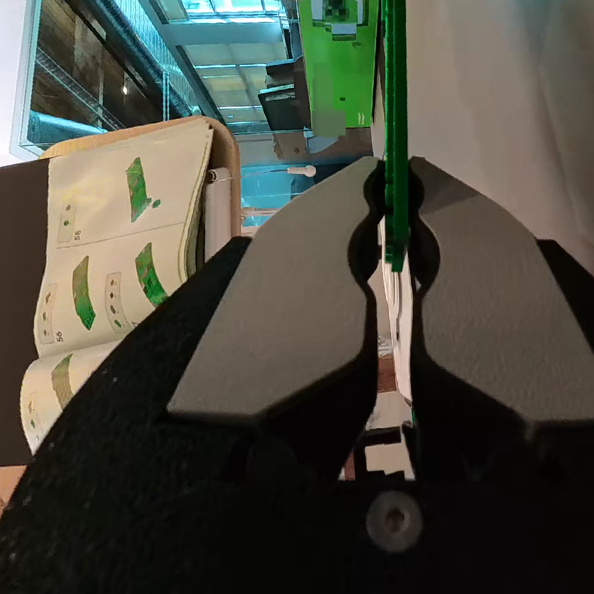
**What's the distance to the spot at (465, 336) from the camera position in meters? Format: JSON**
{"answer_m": 0.074}

**distance camera the spot at (291, 366)
I need it in meters. Format: JSON**
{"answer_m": 0.075}

**Judging by depth only, is the green box at (342, 25) nearer to the viewer than the spot at (84, 98)? Format: JSON**
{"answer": true}

